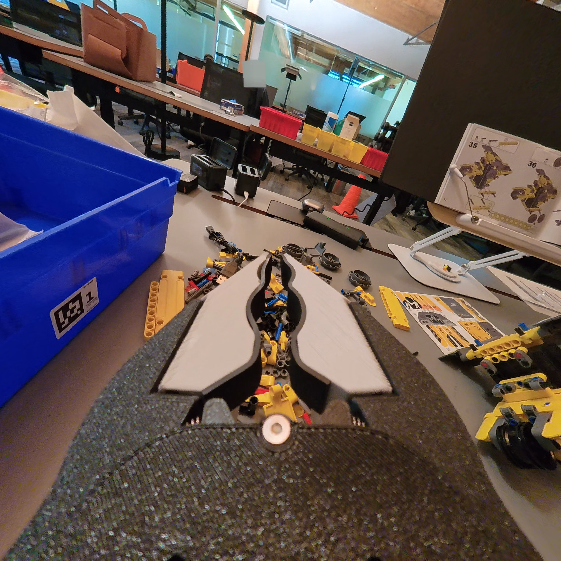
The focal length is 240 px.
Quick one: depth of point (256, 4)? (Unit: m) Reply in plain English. Point (256, 4) has a depth from the camera of 4.510 meters.
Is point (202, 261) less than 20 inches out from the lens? yes
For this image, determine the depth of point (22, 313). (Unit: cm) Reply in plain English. Relative to the camera, point (22, 313) sits at a depth of 12.7 centimeters.
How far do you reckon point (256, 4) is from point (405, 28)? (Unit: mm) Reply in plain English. The distance of point (256, 4) from point (405, 28) is about 2848 millimeters.
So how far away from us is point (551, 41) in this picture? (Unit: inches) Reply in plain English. Measured from the camera, point (551, 41) is 13.4 inches away.
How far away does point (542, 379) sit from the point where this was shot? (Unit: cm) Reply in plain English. Seen from the camera, point (542, 379) lies at a depth of 21.5 centimeters.
